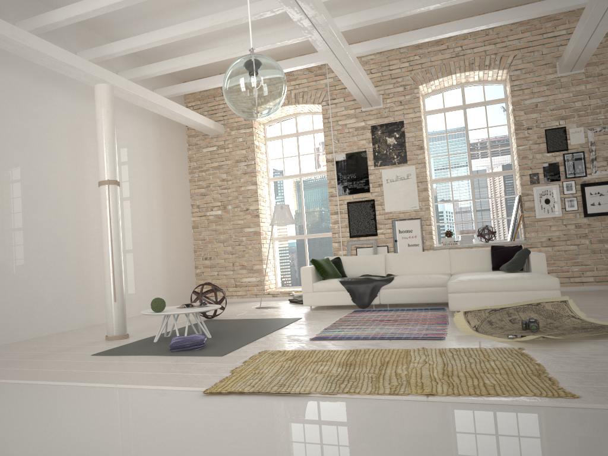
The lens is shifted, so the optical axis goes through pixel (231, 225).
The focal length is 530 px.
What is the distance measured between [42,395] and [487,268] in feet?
21.1

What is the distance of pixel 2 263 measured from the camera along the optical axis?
6.66 meters

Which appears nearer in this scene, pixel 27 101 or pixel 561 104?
pixel 27 101

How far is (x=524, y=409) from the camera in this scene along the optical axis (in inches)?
107

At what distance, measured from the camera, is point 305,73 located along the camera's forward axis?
10366 mm

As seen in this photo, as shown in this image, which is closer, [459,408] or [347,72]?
[459,408]

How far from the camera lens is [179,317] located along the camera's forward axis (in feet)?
27.4

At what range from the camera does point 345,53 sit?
7.07m

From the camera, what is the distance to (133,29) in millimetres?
8811

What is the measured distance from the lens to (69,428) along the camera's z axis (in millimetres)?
2932

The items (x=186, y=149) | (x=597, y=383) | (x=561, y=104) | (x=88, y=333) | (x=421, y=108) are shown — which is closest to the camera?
(x=597, y=383)

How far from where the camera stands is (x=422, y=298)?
24.1 ft

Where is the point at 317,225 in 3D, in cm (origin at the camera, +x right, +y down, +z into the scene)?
(177, 0, 1088)

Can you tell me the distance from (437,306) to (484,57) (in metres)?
4.52

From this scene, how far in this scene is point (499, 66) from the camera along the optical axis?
8957mm

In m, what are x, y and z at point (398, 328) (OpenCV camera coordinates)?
(1.78, 1.10, 5.63)

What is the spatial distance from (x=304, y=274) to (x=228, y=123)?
4279 millimetres

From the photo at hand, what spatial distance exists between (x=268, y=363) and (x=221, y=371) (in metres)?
0.42

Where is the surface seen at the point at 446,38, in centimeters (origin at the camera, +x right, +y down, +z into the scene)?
(379, -329, 933)

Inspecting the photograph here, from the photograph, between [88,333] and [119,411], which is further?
[88,333]

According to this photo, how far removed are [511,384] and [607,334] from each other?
208 cm

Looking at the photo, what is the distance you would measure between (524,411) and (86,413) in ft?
8.01

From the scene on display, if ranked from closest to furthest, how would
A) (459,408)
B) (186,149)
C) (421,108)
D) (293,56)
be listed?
(459,408), (421,108), (293,56), (186,149)
